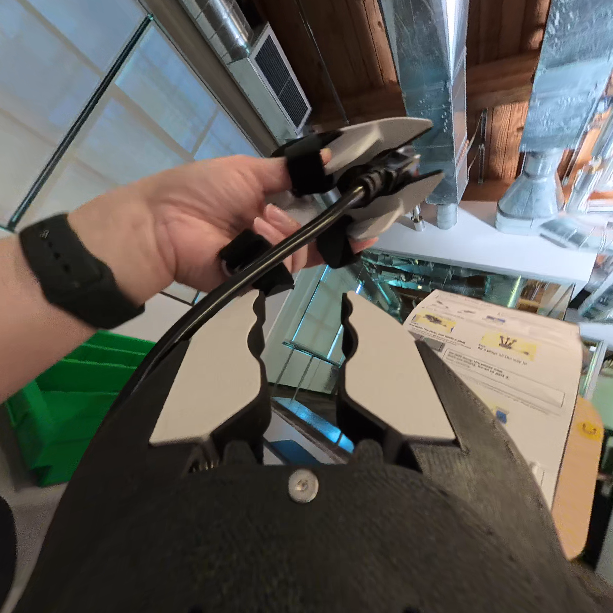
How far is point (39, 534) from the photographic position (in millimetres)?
205

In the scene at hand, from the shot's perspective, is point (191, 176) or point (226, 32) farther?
point (226, 32)

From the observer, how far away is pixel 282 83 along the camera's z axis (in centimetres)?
213.7

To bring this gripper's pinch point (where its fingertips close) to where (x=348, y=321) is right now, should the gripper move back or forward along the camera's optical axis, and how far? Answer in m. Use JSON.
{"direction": "back", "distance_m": 0.042}

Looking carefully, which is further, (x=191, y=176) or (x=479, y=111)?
(x=479, y=111)

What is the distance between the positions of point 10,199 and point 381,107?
3.04 meters

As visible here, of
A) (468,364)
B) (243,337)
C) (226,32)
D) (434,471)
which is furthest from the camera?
(226,32)

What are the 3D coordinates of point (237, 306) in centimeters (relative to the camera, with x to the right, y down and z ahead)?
(-3.0, 0.0, 11.2)

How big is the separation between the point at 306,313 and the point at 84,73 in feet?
12.46

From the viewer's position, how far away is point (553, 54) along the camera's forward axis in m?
1.34

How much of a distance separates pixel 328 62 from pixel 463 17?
1.49 metres

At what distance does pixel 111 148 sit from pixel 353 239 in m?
2.88

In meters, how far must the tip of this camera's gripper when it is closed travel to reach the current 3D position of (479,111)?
3.15

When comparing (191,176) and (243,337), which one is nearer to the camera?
(243,337)

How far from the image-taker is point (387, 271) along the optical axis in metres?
4.59

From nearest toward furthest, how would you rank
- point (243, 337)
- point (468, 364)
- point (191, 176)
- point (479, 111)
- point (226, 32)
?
point (243, 337) < point (191, 176) < point (468, 364) < point (226, 32) < point (479, 111)

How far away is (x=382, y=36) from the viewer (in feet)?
6.92

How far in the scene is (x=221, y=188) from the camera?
0.15 m

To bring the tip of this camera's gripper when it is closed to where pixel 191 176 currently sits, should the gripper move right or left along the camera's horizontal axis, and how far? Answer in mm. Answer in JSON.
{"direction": "left", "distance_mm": 62}

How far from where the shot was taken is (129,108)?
7.114 ft

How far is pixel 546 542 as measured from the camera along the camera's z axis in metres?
0.05

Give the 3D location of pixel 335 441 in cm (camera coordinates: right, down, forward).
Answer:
(34.3, 161.5, 308.7)

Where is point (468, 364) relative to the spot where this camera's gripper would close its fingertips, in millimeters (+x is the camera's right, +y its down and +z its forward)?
(298, 112, 327)

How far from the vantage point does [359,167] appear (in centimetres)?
17.7

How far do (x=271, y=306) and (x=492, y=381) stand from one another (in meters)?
3.32

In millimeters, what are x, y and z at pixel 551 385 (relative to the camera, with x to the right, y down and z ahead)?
(392, 126, 412)

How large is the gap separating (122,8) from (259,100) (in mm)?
1141
